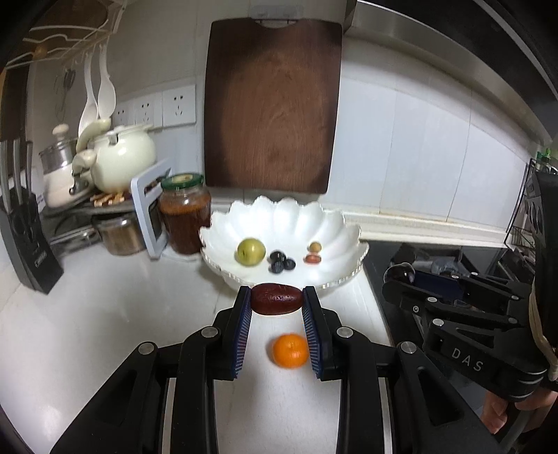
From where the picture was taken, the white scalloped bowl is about 18.8 inches away.
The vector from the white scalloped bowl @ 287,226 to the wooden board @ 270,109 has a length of 10.0 inches.
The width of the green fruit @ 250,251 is 2.0 inches.
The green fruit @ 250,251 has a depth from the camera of 13.9 inches.
